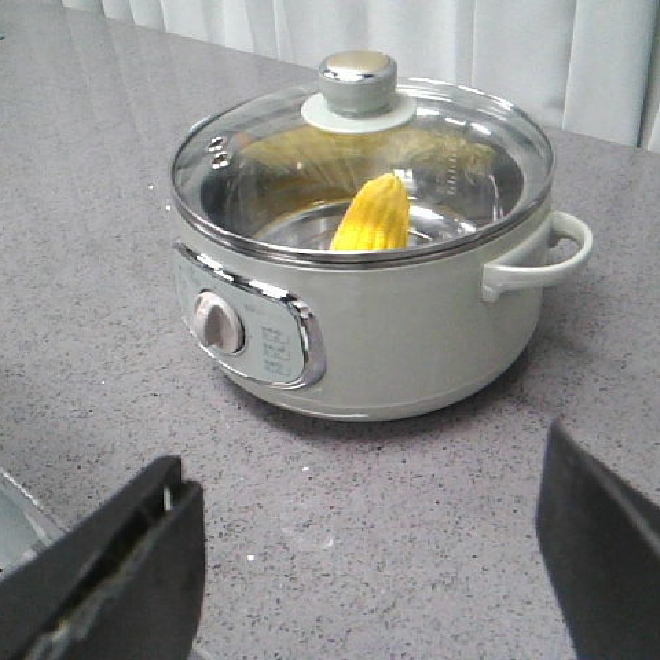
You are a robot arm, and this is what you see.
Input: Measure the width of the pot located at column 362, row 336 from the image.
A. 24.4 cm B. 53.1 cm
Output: A.
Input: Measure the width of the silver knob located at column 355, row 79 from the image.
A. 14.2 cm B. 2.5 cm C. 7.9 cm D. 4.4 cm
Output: D.
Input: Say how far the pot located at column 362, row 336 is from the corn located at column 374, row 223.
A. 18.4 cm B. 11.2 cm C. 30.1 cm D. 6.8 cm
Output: B.
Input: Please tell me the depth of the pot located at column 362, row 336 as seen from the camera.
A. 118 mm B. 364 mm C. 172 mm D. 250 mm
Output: B.
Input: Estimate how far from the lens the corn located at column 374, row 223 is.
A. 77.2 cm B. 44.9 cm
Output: B.
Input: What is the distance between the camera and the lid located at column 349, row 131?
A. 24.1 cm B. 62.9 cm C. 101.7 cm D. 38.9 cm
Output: D.
